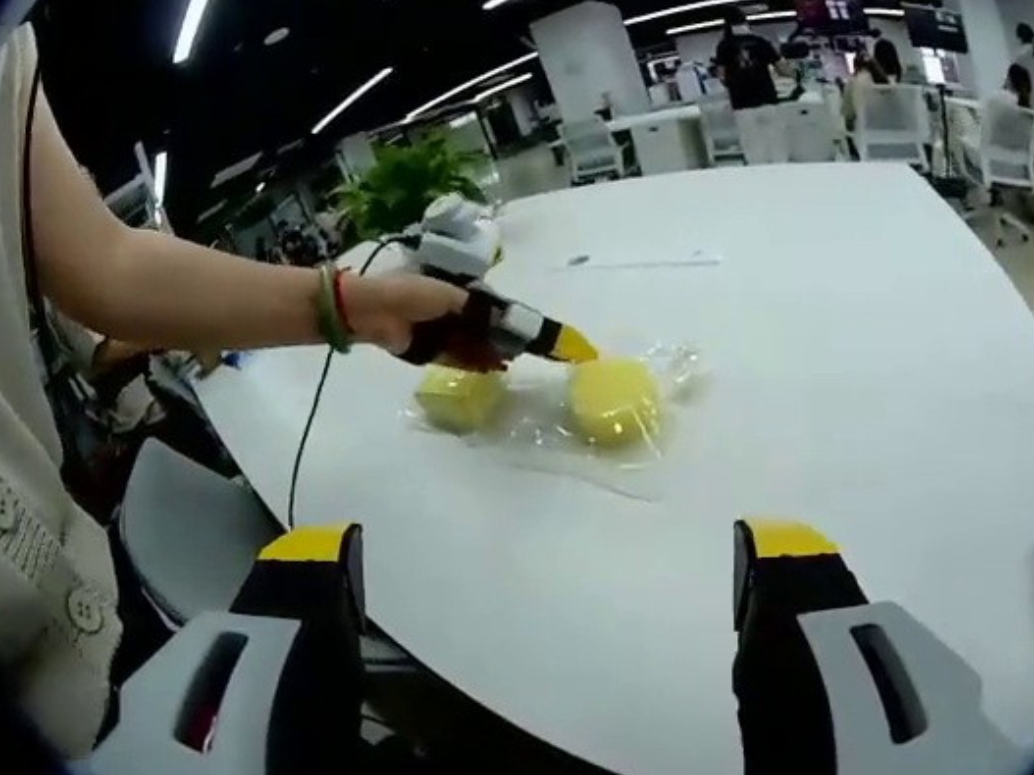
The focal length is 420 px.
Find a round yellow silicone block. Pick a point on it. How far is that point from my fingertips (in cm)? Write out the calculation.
Where the fingertips would meet: at (581, 515), depth: about 12.8 cm
Round yellow silicone block: at (615, 407), depth: about 31.7 cm
Ahead = object depth - fingertip depth = 31.7 - 12.8 = 18.9 cm
Right of the fingertips: about 4.2 cm
Down from the fingertips: about -0.8 cm
Total distance = sqrt(ahead^2 + right^2 + down^2) = sqrt(18.9^2 + 4.2^2 + (-0.8)^2) = 19.4 cm
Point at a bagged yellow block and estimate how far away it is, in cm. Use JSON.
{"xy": [458, 401], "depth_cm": 40.2}
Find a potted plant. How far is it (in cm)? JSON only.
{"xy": [411, 175], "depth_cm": 85.2}
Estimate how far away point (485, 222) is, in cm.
36.2
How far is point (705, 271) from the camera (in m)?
0.532
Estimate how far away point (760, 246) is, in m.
0.542
